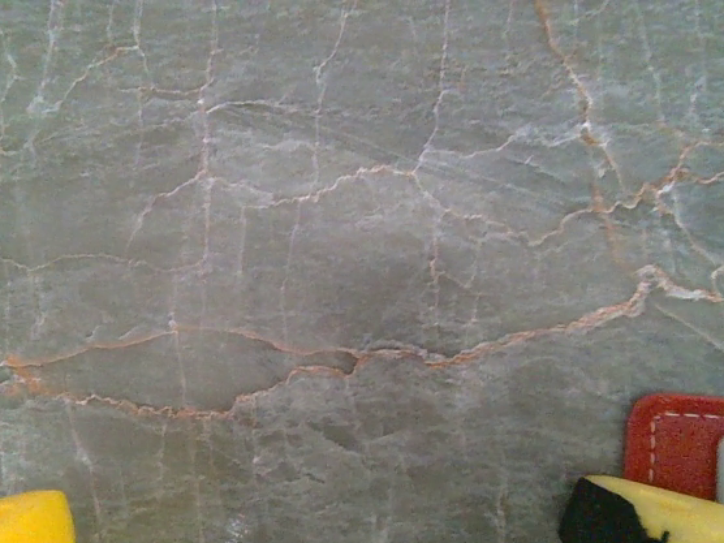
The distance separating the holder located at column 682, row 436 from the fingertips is seven centimetres.
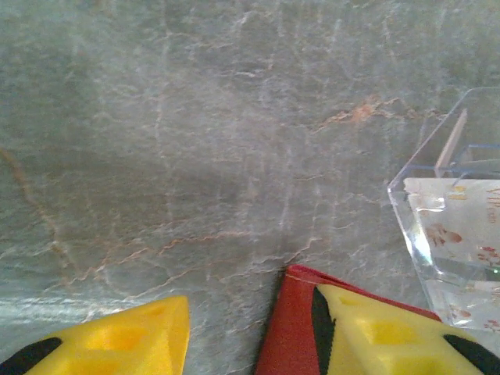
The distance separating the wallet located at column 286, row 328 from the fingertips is seven centimetres.
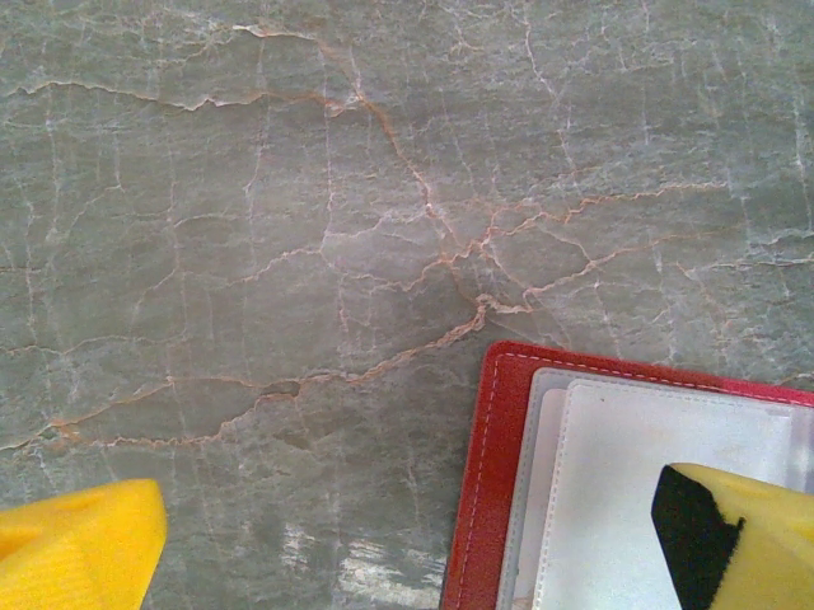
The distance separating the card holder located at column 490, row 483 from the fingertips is five centimetres.
